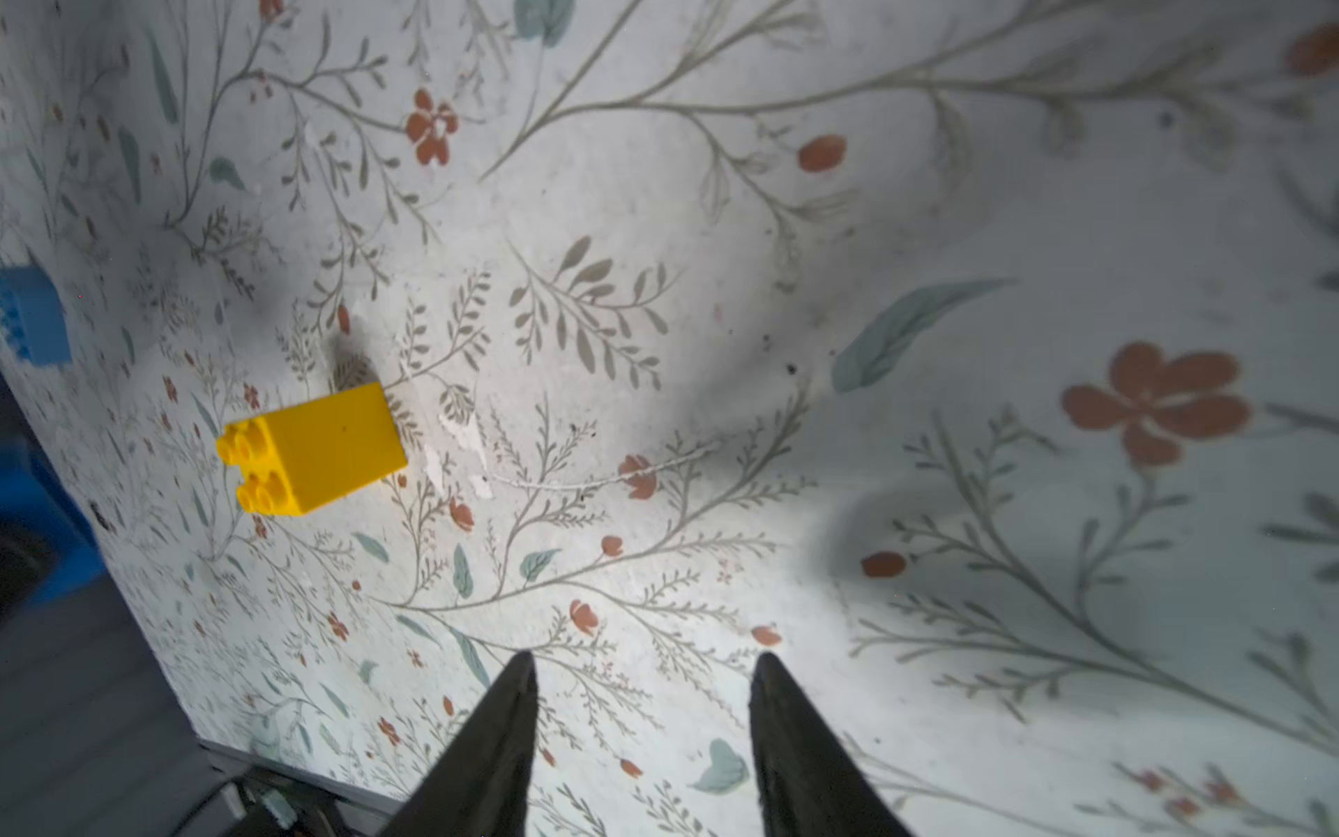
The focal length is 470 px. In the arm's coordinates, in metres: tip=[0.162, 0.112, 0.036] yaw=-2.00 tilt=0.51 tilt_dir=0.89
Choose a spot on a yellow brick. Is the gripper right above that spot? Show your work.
Yellow brick: pixel (309, 451)
Spot straight below the gripper: (714, 575)
Error right in the picture ≈ -0.129 m
Error up in the picture ≈ 0.017 m
Picture right, in the arm's axes = (cos(yaw), sin(yaw)) = (cos(-2.00), sin(-2.00)) = (-0.416, -0.909)
Picture up, in the arm's axes = (-sin(yaw), cos(yaw)) = (0.909, -0.416)
Move = error right · picture right + error up · picture up = -0.129 · (-0.416, -0.909) + 0.017 · (0.909, -0.416) = (0.069, 0.110) m
Goal = tip + move = (0.162, 0.112) + (0.069, 0.110) = (0.231, 0.222) m
Distance to move = √(0.069² + 0.110²) = 0.130 m
Lined up (within 0.02 m)? 0.130 ≥ 0.02, so no
